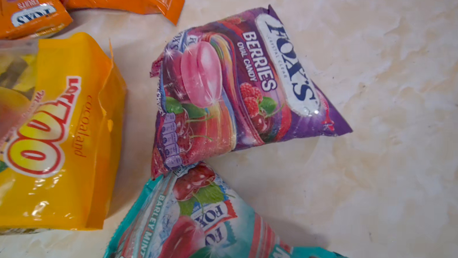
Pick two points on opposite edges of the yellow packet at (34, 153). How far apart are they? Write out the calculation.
True size ~ 12.8 cm
Edge pixels: (34, 40), (34, 228)
Size in the image = 228 - 40 = 188 px
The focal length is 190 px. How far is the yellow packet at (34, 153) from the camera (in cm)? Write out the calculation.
Depth = focal length * true size / size in the image = 190 * 12.8 / 188 = 12.9 cm
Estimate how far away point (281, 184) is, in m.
0.161
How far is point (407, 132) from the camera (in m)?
0.160
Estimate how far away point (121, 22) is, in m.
0.222
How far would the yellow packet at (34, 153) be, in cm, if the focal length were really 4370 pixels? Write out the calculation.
Depth = focal length * true size / size in the image = 4370 * 12.8 / 188 = 297.5 cm
